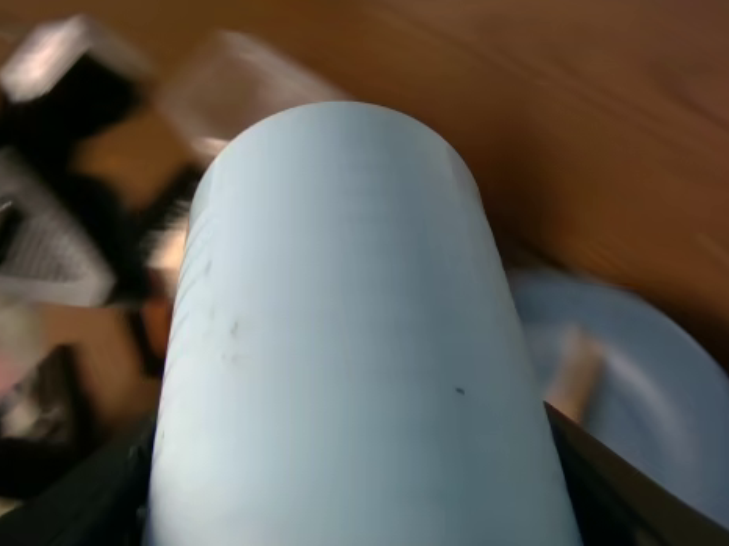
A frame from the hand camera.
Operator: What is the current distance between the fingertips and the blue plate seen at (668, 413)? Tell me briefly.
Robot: About 0.278 m.
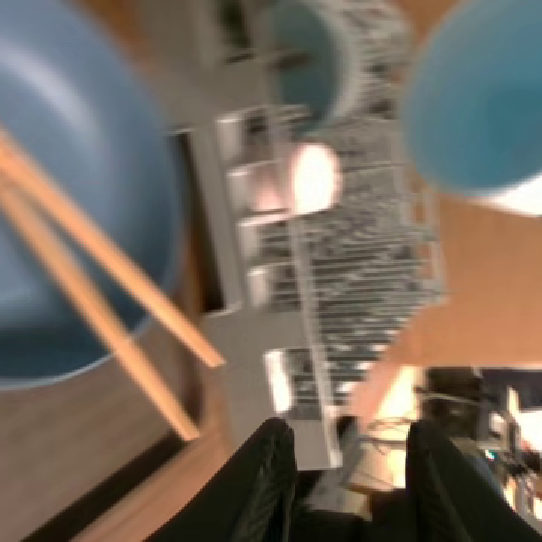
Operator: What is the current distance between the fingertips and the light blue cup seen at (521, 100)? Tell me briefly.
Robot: About 0.138 m.
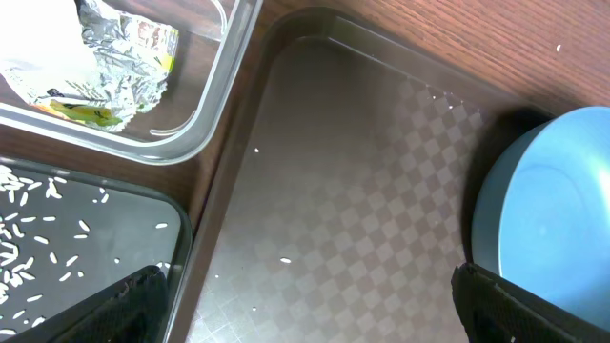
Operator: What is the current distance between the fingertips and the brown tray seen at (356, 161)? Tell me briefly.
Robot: About 0.143 m.
